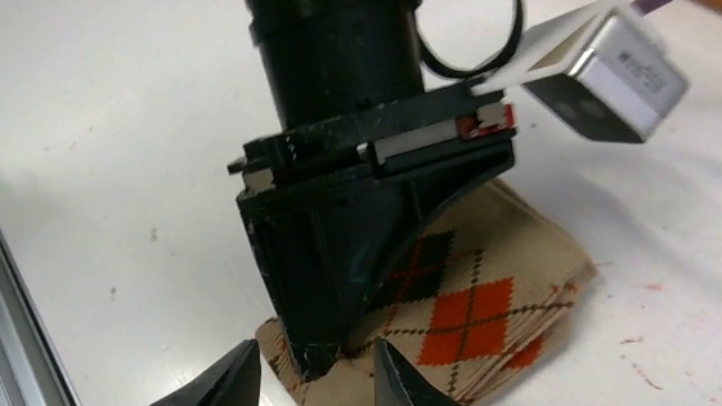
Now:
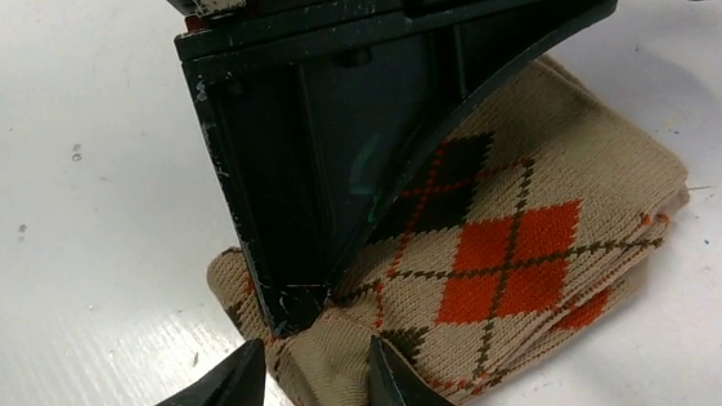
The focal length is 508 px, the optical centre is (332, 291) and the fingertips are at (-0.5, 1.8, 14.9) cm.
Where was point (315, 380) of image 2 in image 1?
out of view
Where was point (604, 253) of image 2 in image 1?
[531, 313]
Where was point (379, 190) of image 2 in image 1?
[369, 279]
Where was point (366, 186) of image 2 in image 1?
[361, 276]
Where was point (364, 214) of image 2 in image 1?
[361, 295]
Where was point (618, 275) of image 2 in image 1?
[544, 328]
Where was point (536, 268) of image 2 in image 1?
[487, 325]
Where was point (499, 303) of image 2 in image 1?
[463, 350]
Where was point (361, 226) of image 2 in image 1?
[359, 302]
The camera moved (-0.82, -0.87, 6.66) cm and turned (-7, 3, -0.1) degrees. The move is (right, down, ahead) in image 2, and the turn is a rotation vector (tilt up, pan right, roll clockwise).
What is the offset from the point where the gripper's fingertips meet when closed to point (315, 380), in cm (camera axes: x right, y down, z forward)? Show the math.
In image 1: out of view, so can't triangulate
Depth ≈ 15.1 cm
Right of the camera = (x − centre x) × depth ÷ focal length = (315 − 332) × 15.1 ÷ 508 = -0.5 cm
Down from the camera = (y − centre y) × depth ÷ focal length = (380 − 291) × 15.1 ÷ 508 = 2.6 cm
Offset = (right, down, depth) − fingertips = (-0.5, 2.6, 15.1) − (-0.5, 1.8, 14.9) = (0.0, 0.8, 0.2) cm
Would the fingertips close on that exact spot? yes
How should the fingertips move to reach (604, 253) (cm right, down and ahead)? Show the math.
In image 1: (531, 313)
Lens distortion: small
With the camera's turn undone = (531, 313) rotated by (7, -3, 0.1) degrees = (501, 251)
Shift in x = 501 − 604 = -103 px
Pixels from centre = 501 − 332 = 169 px
Depth = (focal length × move right − pixels from centre × move ahead) ÷ shift = (508 × (-0.82) − 169 × 6.66) ÷ (-103) = (-416.56 − 1125.54) ÷ (-103) = -1542.1 ÷ (-103) = 15.0 cm
Right of the camera = (x − centre x) × depth ÷ focal length = (604 − 332) × 15.0 ÷ 508 = 8.0 cm
Down from the camera = (y − centre y) × depth ÷ focal length = (253 − 291) × 15.0 ÷ 508 = -1.1 cm
Offset = (right, down, depth) − fingertips = (8.0, -1.1, 15.0) − (-0.5, 1.8, 14.9) = (8.5, -2.9, 0.1) cm
Would the fingertips close on that exact spot? no
